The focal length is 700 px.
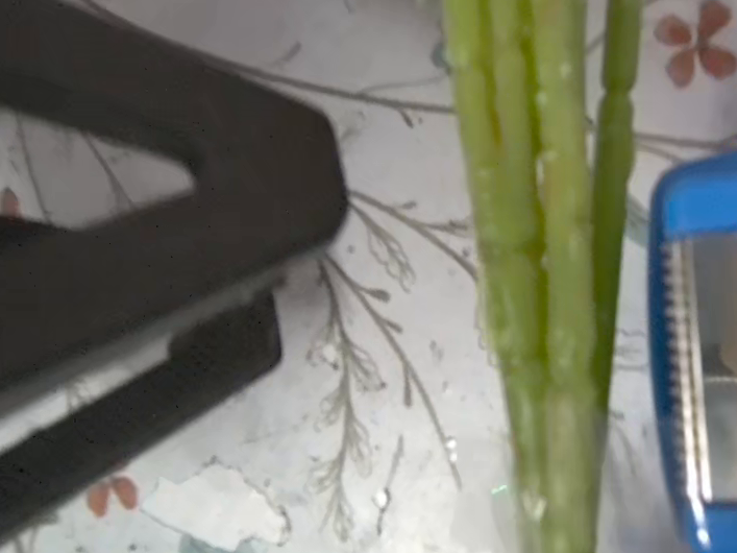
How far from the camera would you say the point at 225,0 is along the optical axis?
0.516 feet

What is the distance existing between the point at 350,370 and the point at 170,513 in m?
0.049

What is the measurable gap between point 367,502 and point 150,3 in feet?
0.356

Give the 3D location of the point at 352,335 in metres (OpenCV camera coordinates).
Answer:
(-0.001, 0.010, 0.137)

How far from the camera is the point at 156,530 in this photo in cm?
15.8

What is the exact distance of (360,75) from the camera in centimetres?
14.0

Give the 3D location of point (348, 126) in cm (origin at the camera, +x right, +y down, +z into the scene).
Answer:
(-0.2, -2.7, 14.0)

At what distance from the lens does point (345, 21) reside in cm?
14.2

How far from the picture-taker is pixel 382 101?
137 mm

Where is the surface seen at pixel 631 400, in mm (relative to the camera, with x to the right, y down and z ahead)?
(43, 19, 109)

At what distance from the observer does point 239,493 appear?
14.9 centimetres

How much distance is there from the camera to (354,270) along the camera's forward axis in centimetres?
13.8

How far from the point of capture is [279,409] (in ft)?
0.475

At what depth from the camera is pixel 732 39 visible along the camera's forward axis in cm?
10.3
